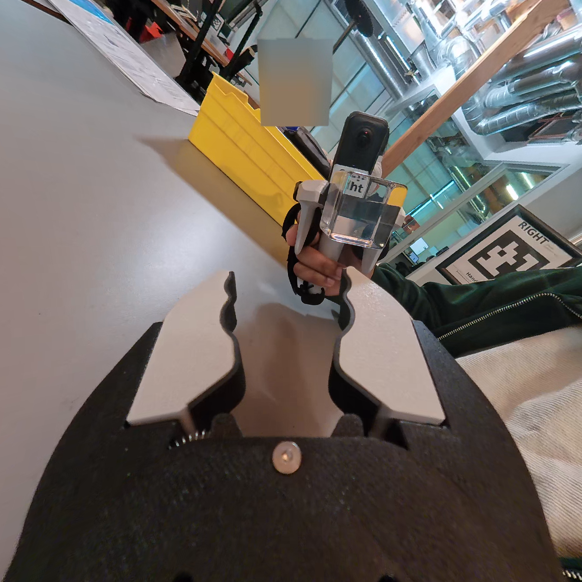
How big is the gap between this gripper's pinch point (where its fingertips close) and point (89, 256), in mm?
127

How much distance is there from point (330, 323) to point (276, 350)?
14.3cm

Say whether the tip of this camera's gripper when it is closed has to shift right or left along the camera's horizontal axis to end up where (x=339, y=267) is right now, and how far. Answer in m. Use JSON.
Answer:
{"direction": "right", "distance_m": 0.050}

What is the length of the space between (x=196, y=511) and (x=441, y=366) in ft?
0.233

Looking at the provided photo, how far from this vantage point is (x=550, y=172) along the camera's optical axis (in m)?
2.651

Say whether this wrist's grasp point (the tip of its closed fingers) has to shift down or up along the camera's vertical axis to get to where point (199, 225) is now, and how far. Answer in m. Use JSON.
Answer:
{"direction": "up", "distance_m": 0.062}

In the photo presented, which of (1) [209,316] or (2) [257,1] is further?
(2) [257,1]

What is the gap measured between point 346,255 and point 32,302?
240mm

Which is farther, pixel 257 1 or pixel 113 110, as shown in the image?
pixel 257 1

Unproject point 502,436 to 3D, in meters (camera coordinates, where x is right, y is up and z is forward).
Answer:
(0.050, -0.034, 0.057)

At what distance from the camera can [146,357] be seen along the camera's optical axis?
3.02 inches

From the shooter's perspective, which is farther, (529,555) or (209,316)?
(209,316)

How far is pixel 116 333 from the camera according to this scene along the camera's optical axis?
138 millimetres

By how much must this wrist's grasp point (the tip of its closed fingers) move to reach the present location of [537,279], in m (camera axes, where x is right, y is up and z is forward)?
(0.323, 0.005, 0.174)

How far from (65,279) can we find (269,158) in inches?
13.73

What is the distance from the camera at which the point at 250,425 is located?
0.160m

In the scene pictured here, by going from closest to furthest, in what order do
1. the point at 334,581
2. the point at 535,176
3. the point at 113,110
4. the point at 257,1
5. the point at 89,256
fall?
the point at 334,581
the point at 89,256
the point at 113,110
the point at 257,1
the point at 535,176

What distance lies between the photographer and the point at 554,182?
2381mm

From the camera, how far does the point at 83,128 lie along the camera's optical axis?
0.231 metres

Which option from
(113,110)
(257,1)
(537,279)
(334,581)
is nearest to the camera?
(334,581)

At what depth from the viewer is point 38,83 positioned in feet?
0.740

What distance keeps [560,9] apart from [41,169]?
359.1cm

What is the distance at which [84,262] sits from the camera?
150mm

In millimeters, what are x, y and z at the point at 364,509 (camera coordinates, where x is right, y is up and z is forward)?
(13, -39, 43)

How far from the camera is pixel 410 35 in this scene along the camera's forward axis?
3.737 metres

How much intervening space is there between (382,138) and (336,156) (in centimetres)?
4.7

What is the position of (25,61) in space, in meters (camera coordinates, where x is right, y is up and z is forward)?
(-0.252, 0.218, 0.231)
